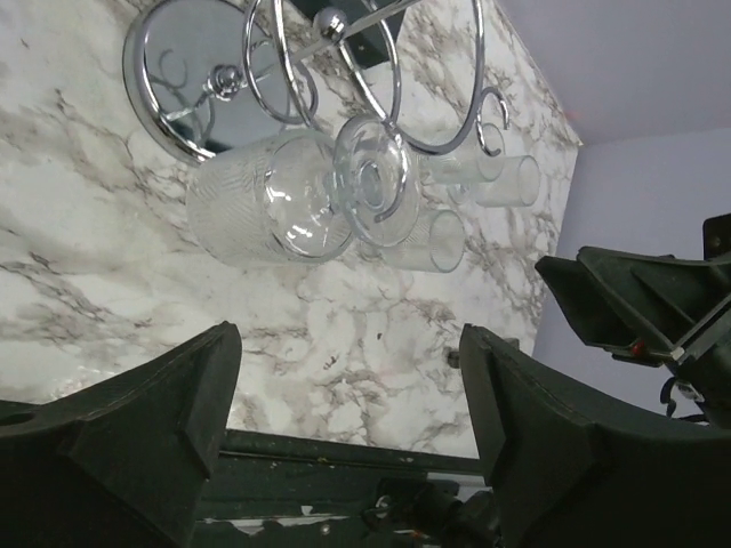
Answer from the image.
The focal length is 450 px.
Question: how far away is the surface at (x=296, y=90) from the camera in this shot
(A) 11.1cm
(B) 5.7cm
(C) 21.5cm
Answer: C

Question: Quick one: depth of the surface at (x=222, y=251)?
(A) 24.3cm
(B) 47.6cm
Answer: A

Question: distance from the surface at (x=706, y=275) to the surface at (x=215, y=270)?
(A) 139.3cm
(B) 38.7cm
(C) 90.8cm
(D) 59.3cm
Answer: B

Question: Say whether the surface at (x=174, y=457) is located less than 20cm from the camera that shot this.
(A) No
(B) Yes
Answer: B

Question: How far off is the surface at (x=422, y=368) from whoever took this picture?
(A) 65.4cm
(B) 33.4cm
Answer: A

Question: Hey, which is nearer the camera, the surface at (x=706, y=275) or the surface at (x=126, y=178)?
(A) the surface at (x=126, y=178)
(B) the surface at (x=706, y=275)
Answer: B

Question: depth from camera for the surface at (x=215, y=270)
(A) 160.9cm
(B) 42.0cm
(C) 82.2cm
Answer: B

Question: What's the 3D distance the surface at (x=422, y=368) to the surface at (x=126, y=178)?
(A) 45.4cm
(B) 30.4cm
Answer: A

